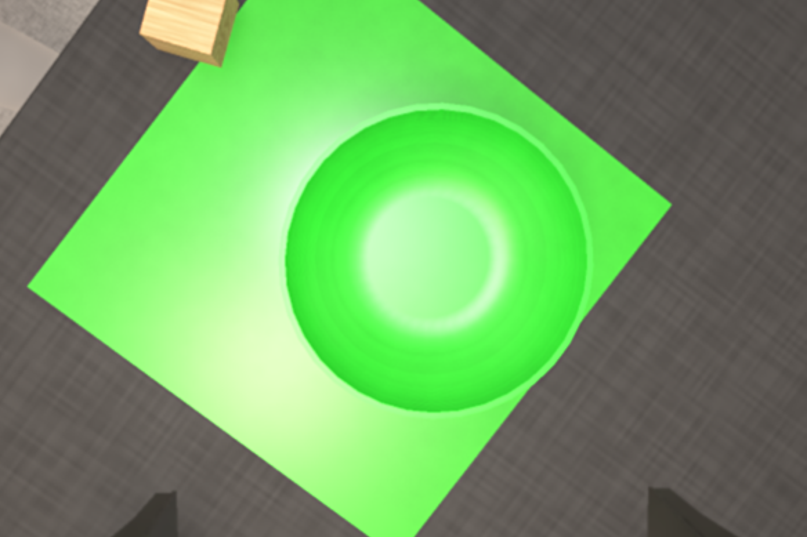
How far does the hand have to reach forward to get level with the cube (inches)? Just the number.
7.6
State the up/down offset of the bowl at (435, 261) from the gripper's pointing line in the end effector's frame. Answer in inches. Just the number. Count down as positive.
-1.3
For a straight-on approach to the cube, what lateral and vertical repositioning does the gripper need first (inches)? Just the number. Positive means right and down.
[-3.7, -6.1]
How far away along the pointing direction is the bowl from the gripper fingertips (inches)? Just the number.
9.0
How far must I translate sideways so my jaws align with the bowl (inches)? Just the number. Positive means right.
1.1
